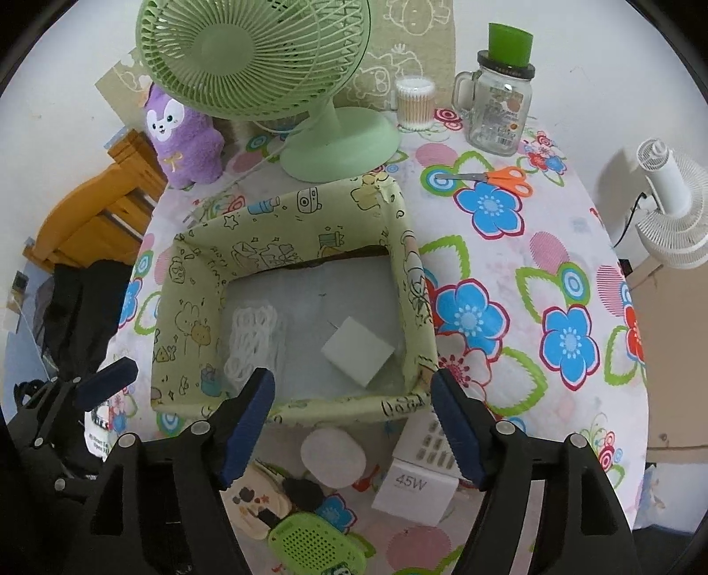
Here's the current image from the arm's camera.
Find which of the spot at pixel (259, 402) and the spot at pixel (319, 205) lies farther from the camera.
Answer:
The spot at pixel (319, 205)
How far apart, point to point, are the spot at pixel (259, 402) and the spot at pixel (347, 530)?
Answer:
18.6 centimeters
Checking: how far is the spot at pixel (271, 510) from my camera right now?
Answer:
18.9 centimeters
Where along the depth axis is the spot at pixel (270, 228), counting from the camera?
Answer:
21.1 centimeters
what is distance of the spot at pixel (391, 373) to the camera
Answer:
21.7 centimeters
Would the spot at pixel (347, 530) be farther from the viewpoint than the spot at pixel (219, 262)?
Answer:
No
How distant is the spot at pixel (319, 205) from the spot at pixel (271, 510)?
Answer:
26.9 centimeters
